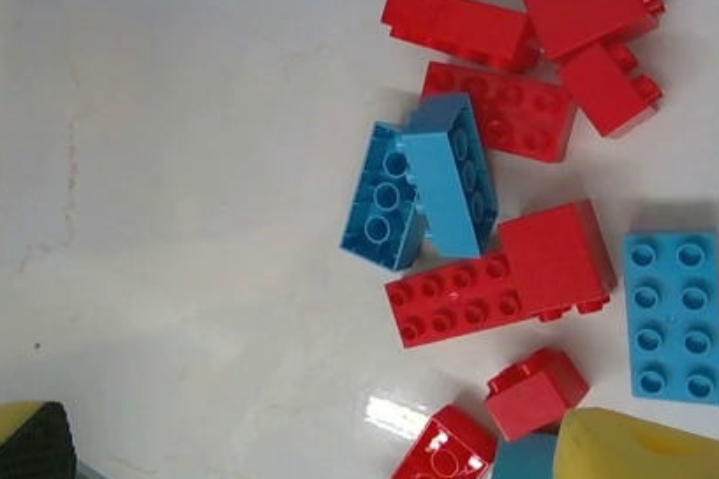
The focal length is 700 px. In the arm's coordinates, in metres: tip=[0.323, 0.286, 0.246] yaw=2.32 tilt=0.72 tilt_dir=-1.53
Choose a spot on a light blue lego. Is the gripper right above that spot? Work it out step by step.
Light blue lego: pixel (675, 316)
Where the gripper would land: (606, 267)
Gap right in the picture: about 0.024 m
Gap up in the picture: about -0.017 m
Picture right, in the arm's axes = (cos(yaw), sin(yaw)) = (cos(2.32), sin(2.32)) = (-0.681, 0.732)
Picture up, in the arm's axes = (-sin(yaw), cos(yaw)) = (-0.732, -0.681)
Move = gap right * picture right + gap up * picture up = 0.024 * (-0.681, 0.732) + (-0.017) * (-0.732, -0.681) = (-0.004, 0.029) m
New position = tip + move = (0.323, 0.286) + (-0.004, 0.029) = (0.319, 0.315) m
Length of the move = sqrt((-0.004)^2 + 0.029^2) = 0.029 m
Lined up (within 0.02 m)? 0.029 >= 0.02, so no
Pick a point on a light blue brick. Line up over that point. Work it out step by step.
Light blue brick: pixel (439, 143)
Where the gripper would land: (606, 267)
Gap right in the picture: about -0.054 m
Gap up in the picture: about 0.048 m
Picture right, in the arm's axes = (cos(yaw), sin(yaw)) = (cos(2.32), sin(2.32)) = (-0.681, 0.732)
Picture up, in the arm's axes = (-sin(yaw), cos(yaw)) = (-0.732, -0.681)
Move = gap right * picture right + gap up * picture up = -0.054 * (-0.681, 0.732) + 0.048 * (-0.732, -0.681) = (0.002, -0.072) m
New position = tip + move = (0.323, 0.286) + (0.002, -0.072) = (0.325, 0.214) m
Length of the move = sqrt(0.002^2 + (-0.072)^2) = 0.072 m
Lined up before the move (within 0.02 m)? 0.072 >= 0.02, so no
